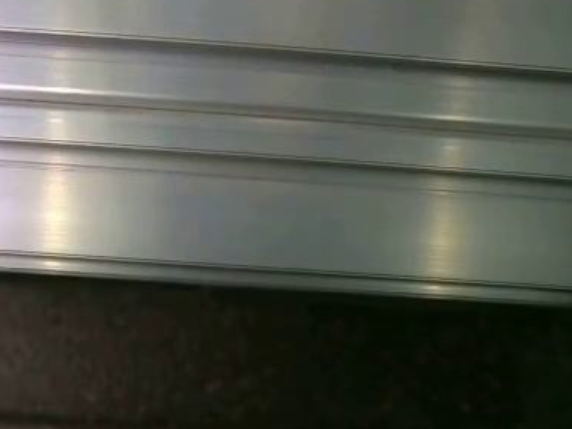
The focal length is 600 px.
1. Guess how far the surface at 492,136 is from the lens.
Looks like 22.9 centimeters.
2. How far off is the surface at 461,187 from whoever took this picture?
It's roughly 22.5 centimeters from the lens.
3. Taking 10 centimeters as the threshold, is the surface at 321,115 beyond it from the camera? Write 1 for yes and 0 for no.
1
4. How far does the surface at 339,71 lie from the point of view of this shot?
About 22.4 centimeters from the camera.
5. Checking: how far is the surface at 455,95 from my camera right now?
Roughly 22.8 centimeters from the viewpoint.
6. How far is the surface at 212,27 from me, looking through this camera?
It's about 21.9 centimeters away.
